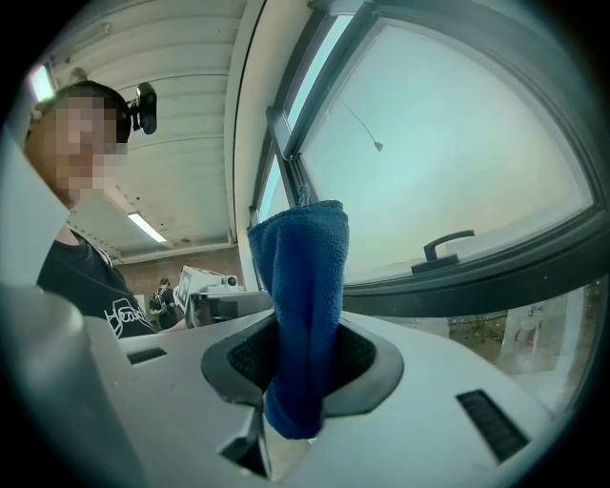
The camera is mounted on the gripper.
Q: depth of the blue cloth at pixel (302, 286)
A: 0.08 m
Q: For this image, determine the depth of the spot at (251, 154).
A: 1.42 m
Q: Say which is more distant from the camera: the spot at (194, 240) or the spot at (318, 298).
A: The spot at (194, 240)
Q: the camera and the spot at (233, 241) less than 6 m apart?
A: Yep
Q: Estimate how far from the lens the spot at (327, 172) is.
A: 0.61 m
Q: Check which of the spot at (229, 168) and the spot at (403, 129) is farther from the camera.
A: The spot at (229, 168)
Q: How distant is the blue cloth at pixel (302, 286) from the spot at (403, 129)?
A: 0.47 m
